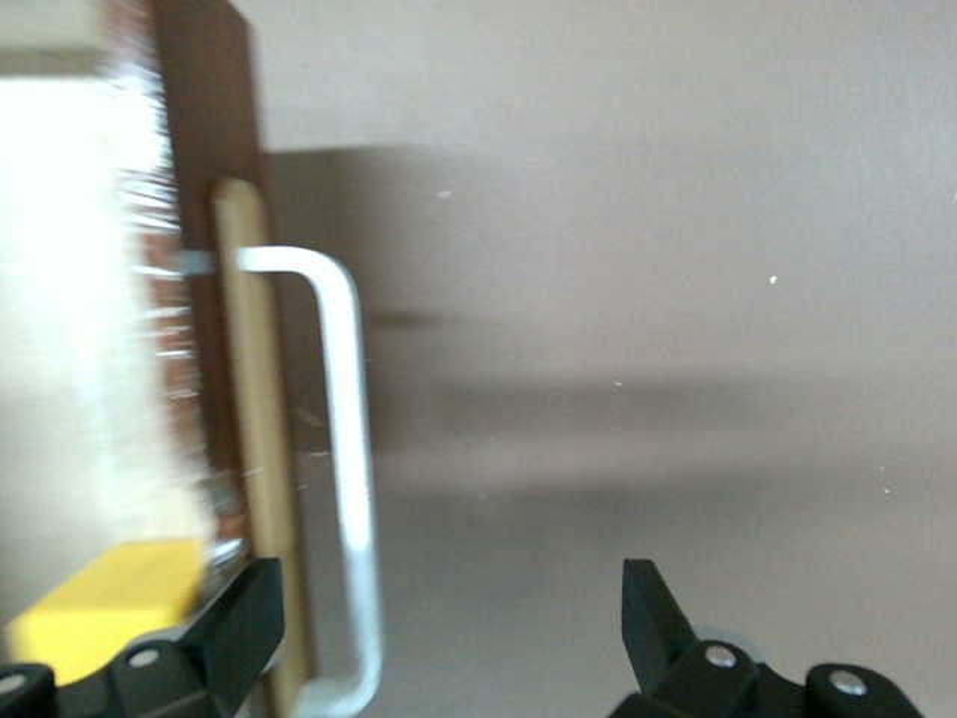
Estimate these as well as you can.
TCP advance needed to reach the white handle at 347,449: 0.034 metres
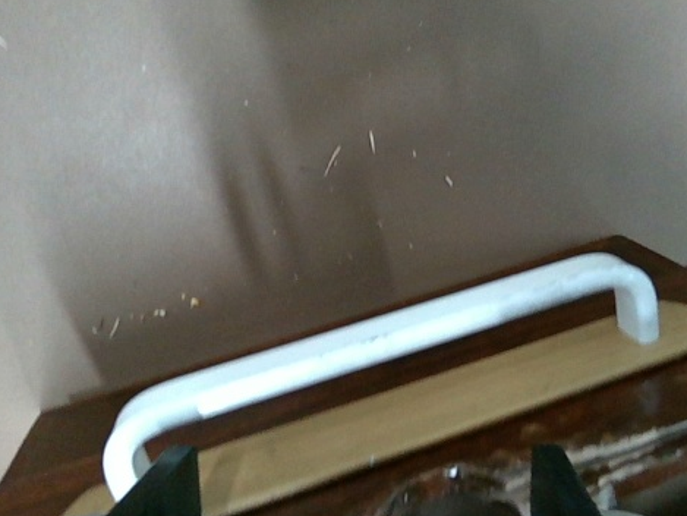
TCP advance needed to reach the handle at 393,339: 0.012 metres
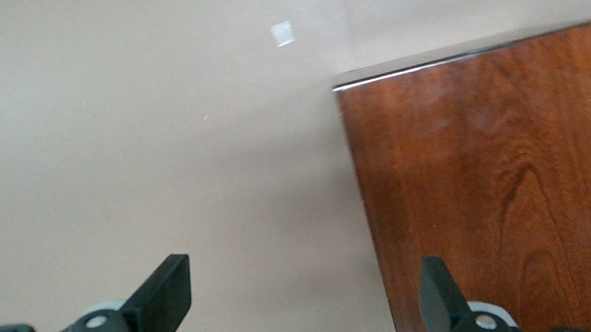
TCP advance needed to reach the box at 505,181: 0.198 metres
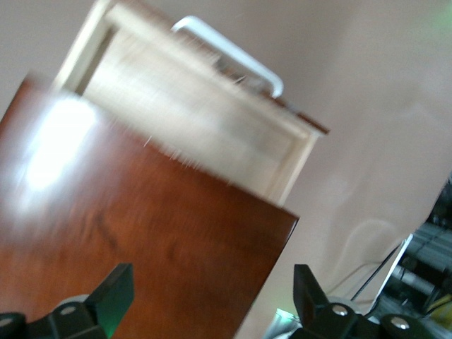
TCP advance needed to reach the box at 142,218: 0.142 metres
